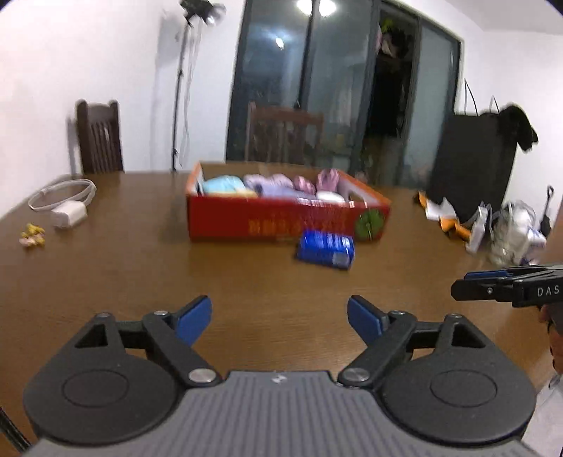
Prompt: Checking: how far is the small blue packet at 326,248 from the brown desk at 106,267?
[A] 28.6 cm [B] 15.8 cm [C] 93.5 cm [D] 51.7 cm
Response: [A] 28.6 cm

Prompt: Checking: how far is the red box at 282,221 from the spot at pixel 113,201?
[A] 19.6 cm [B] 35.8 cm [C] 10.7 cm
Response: [B] 35.8 cm

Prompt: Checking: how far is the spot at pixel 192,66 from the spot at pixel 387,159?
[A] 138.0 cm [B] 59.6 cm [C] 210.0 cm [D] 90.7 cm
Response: [C] 210.0 cm

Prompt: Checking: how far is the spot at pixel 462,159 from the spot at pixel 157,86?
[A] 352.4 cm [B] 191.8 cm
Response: [B] 191.8 cm

